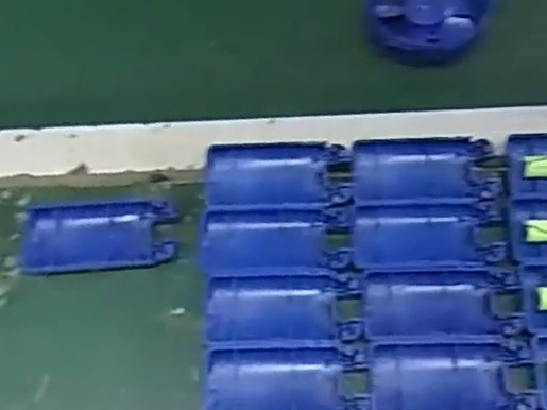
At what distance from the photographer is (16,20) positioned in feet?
2.439

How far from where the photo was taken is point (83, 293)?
48.1 centimetres

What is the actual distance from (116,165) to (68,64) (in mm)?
271

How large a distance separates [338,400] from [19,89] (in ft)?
1.549

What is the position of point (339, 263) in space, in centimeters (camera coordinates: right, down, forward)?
(4.1, 3.7, 47.5)

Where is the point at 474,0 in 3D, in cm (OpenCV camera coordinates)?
(14.7, -15.0, 55.2)

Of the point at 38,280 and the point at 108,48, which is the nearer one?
the point at 38,280

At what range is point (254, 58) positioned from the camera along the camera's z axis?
72.4 cm

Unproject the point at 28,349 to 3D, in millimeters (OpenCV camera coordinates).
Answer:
(-150, 88, 472)

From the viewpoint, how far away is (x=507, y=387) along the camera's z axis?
43.7 centimetres

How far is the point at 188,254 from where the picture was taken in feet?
1.617

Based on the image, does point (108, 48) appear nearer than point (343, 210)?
No

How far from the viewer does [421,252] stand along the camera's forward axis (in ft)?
1.569

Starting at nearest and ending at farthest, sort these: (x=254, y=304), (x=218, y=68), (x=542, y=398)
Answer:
(x=542, y=398), (x=254, y=304), (x=218, y=68)

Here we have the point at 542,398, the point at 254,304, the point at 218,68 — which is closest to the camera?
the point at 542,398

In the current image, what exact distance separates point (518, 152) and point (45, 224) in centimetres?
31.5

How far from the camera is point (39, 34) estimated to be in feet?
2.449

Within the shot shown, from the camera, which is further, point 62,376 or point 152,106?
point 152,106

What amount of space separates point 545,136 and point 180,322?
27.3 cm

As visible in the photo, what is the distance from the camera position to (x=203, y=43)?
736 mm

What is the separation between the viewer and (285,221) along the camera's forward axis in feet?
1.626

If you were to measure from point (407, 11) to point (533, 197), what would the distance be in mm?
166

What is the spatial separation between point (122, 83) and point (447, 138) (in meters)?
0.366
